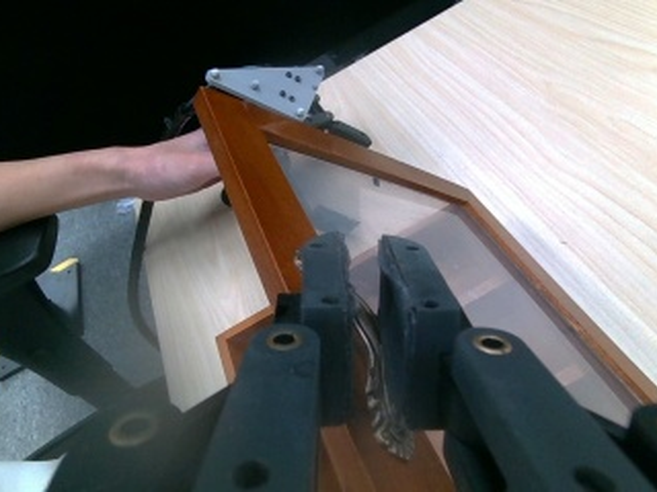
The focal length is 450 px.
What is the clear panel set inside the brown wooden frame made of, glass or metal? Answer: Glass
Estimate the camera's range to the spot at pixel x=372, y=144. Give it in millimeters. Answer: 437
The spot located at x=380, y=404 — depth? Give it in millimeters. Answer: 97
Report the point-to-point distance between the spot located at x=380, y=404 and the spot at pixel x=446, y=78. Give it in millimeters. Answer: 426
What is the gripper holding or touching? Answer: The gripper's fingers are around an ornate metal handle on a wooden-framed door.
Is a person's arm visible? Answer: Yes, a person's arm reaches in from the left.
